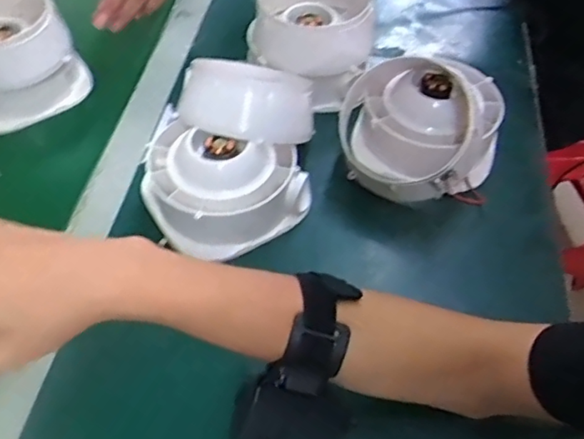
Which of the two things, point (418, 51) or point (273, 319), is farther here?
point (418, 51)

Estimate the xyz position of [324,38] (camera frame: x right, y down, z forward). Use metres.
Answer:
(0.031, -0.172, 0.530)

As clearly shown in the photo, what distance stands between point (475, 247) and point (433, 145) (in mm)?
98

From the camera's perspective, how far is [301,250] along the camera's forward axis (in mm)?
514

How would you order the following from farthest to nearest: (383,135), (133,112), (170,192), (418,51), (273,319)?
(418,51) > (133,112) > (383,135) > (170,192) > (273,319)

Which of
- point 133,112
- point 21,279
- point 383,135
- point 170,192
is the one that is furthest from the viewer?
point 133,112

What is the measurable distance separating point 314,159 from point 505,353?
27.8 centimetres

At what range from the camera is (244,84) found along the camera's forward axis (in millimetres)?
465

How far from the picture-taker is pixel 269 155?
0.487 metres

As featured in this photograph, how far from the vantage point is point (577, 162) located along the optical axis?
38.33 inches

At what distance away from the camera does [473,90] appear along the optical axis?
526 mm

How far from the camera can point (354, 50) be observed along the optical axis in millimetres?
549

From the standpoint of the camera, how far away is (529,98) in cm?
60.8

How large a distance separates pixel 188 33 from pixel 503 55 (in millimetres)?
372

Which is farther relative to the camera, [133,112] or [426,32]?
[426,32]

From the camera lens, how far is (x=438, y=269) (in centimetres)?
50.1

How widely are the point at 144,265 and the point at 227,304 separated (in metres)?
0.053

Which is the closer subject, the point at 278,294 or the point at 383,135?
the point at 278,294

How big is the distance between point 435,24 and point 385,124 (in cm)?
23.7

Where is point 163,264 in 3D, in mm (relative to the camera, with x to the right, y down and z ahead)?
(-75, 26, 326)

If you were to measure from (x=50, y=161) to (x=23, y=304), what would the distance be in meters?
0.463

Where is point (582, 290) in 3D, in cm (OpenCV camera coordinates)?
(62.7, 15.3, 120.3)

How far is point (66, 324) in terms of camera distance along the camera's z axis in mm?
306
